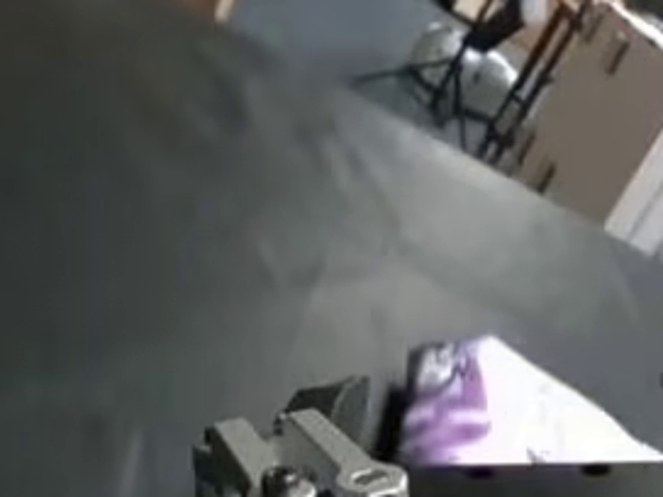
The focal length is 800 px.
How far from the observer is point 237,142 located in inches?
16.45

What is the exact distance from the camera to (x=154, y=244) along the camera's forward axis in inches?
12.49

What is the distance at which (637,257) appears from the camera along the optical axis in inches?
21.96

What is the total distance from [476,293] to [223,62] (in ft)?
0.71

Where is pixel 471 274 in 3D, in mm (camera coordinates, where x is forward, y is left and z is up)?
(416, -74, -13)

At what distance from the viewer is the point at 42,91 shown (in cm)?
37.2

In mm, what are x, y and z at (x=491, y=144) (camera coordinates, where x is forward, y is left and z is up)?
(3317, -677, 437)

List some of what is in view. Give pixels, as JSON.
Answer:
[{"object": "shirt", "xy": [500, 412]}]

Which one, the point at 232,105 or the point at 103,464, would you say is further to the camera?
the point at 232,105

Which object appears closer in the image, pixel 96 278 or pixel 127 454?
pixel 127 454

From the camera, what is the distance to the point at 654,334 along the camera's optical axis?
0.46m

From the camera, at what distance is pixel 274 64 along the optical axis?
535mm

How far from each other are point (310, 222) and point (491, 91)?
3467 millimetres

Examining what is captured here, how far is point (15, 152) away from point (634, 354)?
0.32 metres

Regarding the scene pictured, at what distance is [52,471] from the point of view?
0.714 feet

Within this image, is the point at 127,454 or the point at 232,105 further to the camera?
the point at 232,105

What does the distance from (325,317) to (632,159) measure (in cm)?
108.3

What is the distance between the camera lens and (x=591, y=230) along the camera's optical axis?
56.1cm
